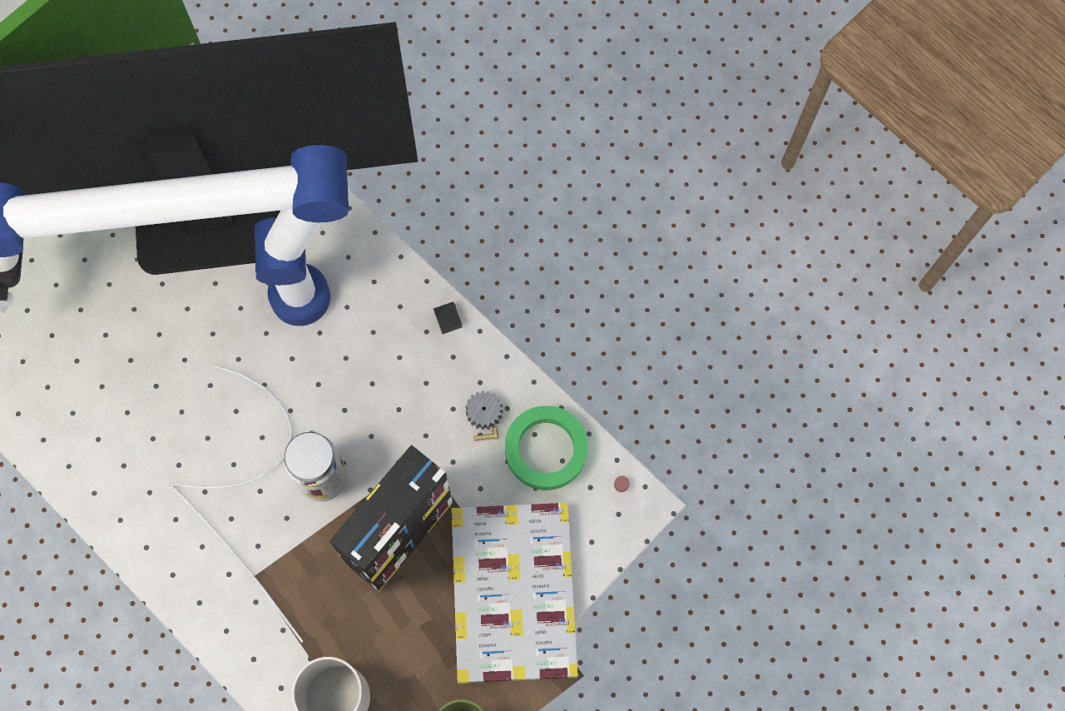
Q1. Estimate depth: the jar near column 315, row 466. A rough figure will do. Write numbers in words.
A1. One hundred eighty-eight centimetres.

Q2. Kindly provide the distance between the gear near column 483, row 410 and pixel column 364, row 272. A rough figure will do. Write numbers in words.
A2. Twenty-seven centimetres.

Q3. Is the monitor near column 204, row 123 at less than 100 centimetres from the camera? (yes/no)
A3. No.

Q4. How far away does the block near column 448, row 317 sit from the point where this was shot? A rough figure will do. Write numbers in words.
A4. Two hundred six centimetres.

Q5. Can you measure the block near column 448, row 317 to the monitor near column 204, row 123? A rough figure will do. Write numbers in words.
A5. Forty-four centimetres.

